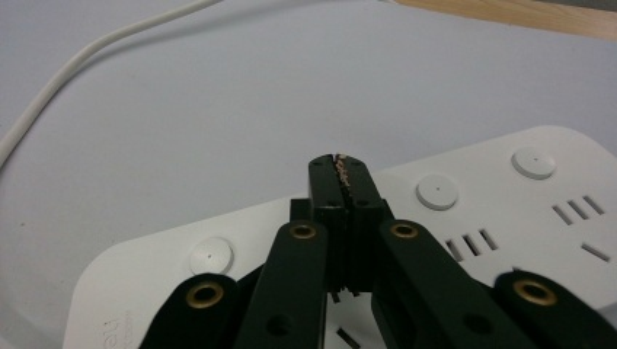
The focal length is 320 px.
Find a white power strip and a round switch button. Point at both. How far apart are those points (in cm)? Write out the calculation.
White power strip: at (511, 197), depth ≈ 11.5 cm
Round switch button: at (435, 191), depth ≈ 11.6 cm
Difference across the image ≈ 2.8 cm
Depth difference = 11.6 - 11.5 = 0.1 cm
Total distance = sqrt(difference across the image^2 + depth difference^2) = sqrt(2.8^2 + 0.1^2) = 2.8 cm
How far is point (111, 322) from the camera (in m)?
0.096
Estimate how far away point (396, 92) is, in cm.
20.2
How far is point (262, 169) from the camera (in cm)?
16.9
